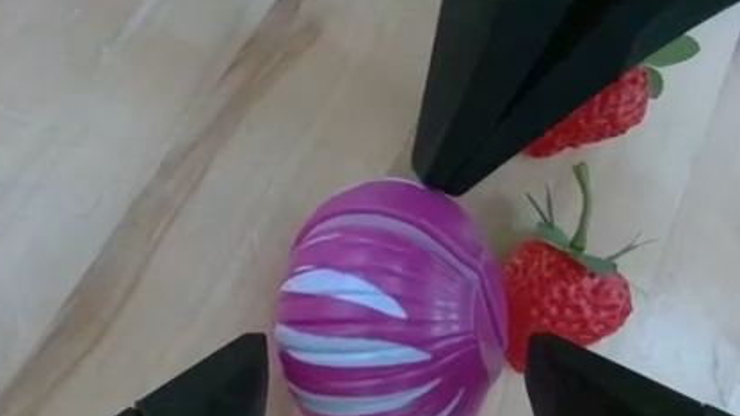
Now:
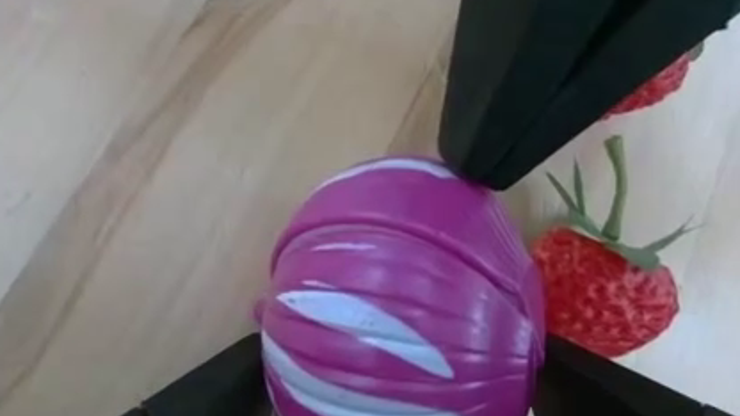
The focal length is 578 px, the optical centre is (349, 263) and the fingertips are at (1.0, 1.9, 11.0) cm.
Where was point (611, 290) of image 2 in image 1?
[571, 291]
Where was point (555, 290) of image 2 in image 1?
[527, 291]
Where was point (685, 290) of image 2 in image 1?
[650, 297]
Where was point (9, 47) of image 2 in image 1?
[85, 85]
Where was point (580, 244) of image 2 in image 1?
[548, 253]
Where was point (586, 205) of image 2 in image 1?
[555, 221]
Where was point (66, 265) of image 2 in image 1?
[127, 260]
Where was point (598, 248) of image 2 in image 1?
[563, 256]
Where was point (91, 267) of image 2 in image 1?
[147, 262]
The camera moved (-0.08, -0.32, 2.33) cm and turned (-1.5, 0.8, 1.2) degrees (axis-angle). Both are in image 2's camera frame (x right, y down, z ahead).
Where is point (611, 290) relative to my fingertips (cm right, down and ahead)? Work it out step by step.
Same point in image 1: (571, 291)
Lens distortion: small
Corrected for the turn = (571, 291) rotated by (1.5, -0.8, -1.2) degrees = (562, 271)
Disparity in x = 562 - 611 = -49 px
Pixels from centre = 562 - 349 = 213 px
Depth = (focal length × move right - pixels from centre × move ahead) / disparity = (578 × (-0.08) - 213 × 2.33) / (-49) = (-46.24 - 496.29) / (-49) = -542.53 / (-49) = 11.1 cm
Right of the camera = (x - centre x) × depth / focal length = (611 - 349) × 11.1 / 578 = 5.0 cm
Down from the camera = (y - centre y) × depth / focal length = (290 - 263) × 11.1 / 578 = 0.5 cm
Offset = (right, down, depth) - fingertips = (5.0, 0.5, 11.1) - (1.0, 1.9, 11.0) = (4.0, -1.4, 0.1) cm
Between the fingers? maybe
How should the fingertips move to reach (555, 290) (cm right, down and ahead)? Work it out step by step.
Same point in image 1: (527, 291)
Lens distortion: small
Corrected for the turn = (527, 291) rotated by (1.5, -0.8, -1.2) degrees = (518, 272)
Disparity in x = 518 - 555 = -37 px
Pixels from centre = 518 - 349 = 169 px
Depth = (focal length × move right - pixels from centre × move ahead) / disparity = (578 × (-0.08) - 169 × 2.33) / (-37) = (-46.24 - 393.77) / (-37) = -440.01 / (-37) = 11.9 cm
Right of the camera = (x - centre x) × depth / focal length = (555 - 349) × 11.9 / 578 = 4.2 cm
Down from the camera = (y - centre y) × depth / focal length = (290 - 263) × 11.9 / 578 = 0.6 cm
Offset = (right, down, depth) - fingertips = (4.2, 0.6, 11.9) - (1.0, 1.9, 11.0) = (3.2, -1.3, 0.9) cm
Between the fingers? maybe
